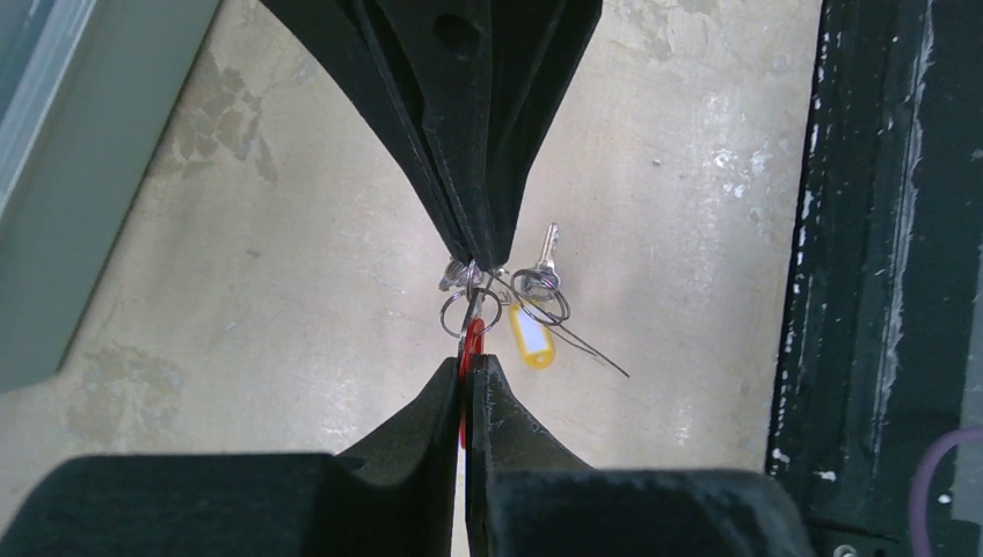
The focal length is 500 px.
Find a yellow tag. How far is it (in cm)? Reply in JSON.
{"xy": [533, 337], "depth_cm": 33.9}
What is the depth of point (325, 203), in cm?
35.5
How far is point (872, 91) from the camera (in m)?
0.33
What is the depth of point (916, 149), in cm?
32.5
